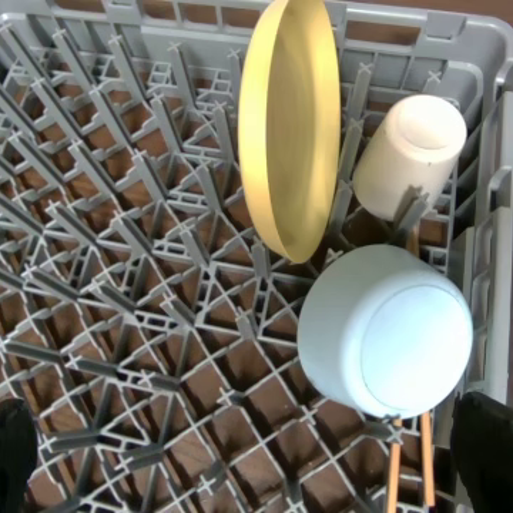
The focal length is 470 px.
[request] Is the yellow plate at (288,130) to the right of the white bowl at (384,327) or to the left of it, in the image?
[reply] left
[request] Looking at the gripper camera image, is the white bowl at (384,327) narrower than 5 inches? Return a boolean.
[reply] True
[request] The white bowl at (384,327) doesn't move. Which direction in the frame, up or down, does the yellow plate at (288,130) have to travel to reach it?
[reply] down
